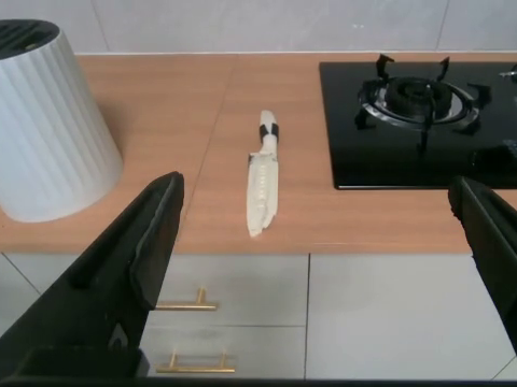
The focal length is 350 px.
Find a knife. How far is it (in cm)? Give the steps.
Position in the image: (263, 188)
Edges: (248, 173), (278, 173)
Span in pixels = 278 - 248 = 30 px
Physical span ≈ 3.9 cm
Depth = focal length × physical span / span in pixels = 350 × 3.9 / 30 = 45.5 cm
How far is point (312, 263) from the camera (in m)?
0.43
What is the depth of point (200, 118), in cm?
55.8
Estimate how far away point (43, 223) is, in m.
0.41
